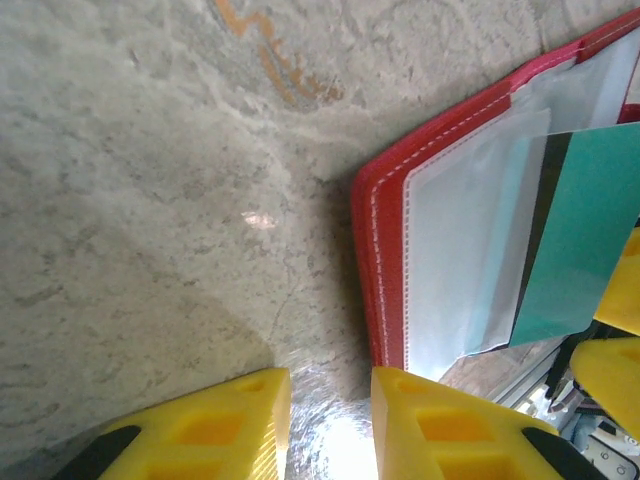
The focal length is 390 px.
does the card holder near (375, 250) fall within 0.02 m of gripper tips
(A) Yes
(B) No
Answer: B
